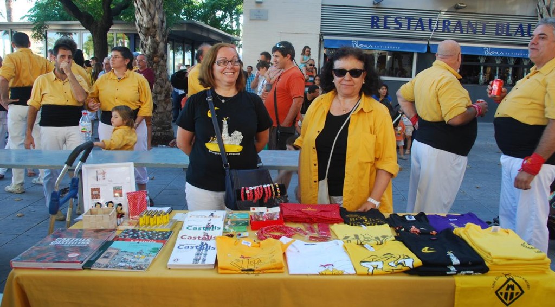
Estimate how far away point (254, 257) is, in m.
2.004
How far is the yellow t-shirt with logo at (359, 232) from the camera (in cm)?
227.6
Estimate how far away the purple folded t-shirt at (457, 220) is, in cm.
250.3
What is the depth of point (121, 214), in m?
2.541
